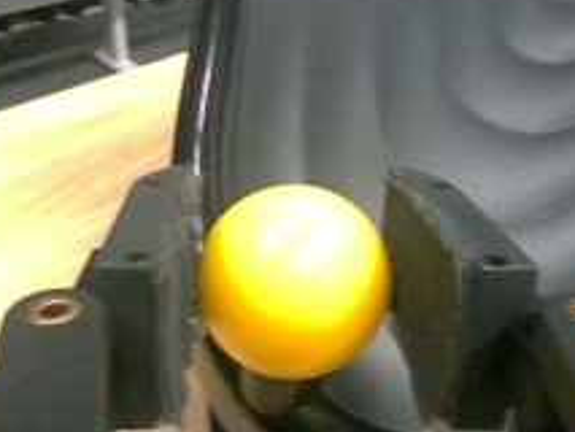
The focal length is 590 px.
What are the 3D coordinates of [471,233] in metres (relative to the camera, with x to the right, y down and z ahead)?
(0.025, 0.002, 0.083)

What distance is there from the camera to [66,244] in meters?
0.296

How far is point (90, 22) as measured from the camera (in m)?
2.103

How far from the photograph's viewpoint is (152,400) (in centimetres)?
7.6

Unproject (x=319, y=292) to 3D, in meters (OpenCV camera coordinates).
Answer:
(0.005, 0.011, 0.088)

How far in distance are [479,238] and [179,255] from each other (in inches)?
1.63

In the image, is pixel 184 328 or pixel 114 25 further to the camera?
pixel 114 25

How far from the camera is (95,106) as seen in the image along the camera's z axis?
0.414m

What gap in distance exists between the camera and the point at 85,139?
1.238ft

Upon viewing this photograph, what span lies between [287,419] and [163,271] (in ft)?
0.133

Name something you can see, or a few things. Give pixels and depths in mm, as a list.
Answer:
- yellow knob (292, 279): 88 mm

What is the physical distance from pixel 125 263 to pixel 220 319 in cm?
2.3

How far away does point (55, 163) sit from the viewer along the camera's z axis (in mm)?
354

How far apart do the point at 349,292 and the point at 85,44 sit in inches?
82.60

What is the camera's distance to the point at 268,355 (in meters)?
0.088

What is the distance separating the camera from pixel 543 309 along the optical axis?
0.243 feet

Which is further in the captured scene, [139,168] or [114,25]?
[114,25]

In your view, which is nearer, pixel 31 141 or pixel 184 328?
pixel 184 328
